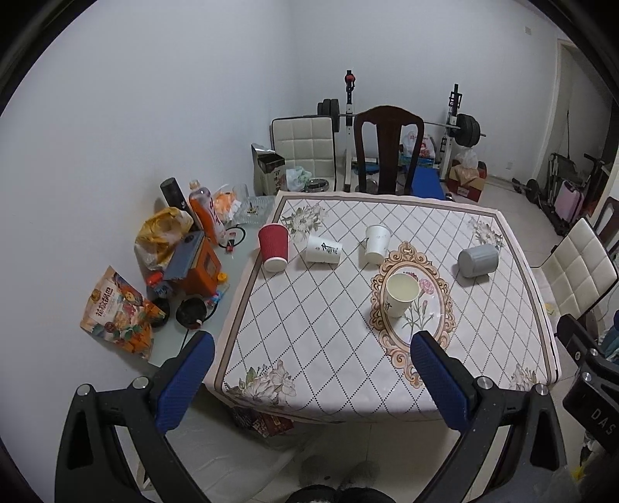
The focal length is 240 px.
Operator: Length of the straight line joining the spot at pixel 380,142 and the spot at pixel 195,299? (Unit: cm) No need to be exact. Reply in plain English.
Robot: Roughly 121 centimeters in a straight line.
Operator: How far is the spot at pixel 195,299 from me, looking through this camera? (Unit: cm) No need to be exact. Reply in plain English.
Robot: Depth: 56 centimeters.
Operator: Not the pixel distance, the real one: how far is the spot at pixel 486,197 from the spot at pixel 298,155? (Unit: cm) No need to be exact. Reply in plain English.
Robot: 203 centimeters or so.
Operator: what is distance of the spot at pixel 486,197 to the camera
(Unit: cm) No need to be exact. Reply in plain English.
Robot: 197 centimeters or so.
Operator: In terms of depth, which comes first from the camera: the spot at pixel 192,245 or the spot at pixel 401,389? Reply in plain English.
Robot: The spot at pixel 401,389.
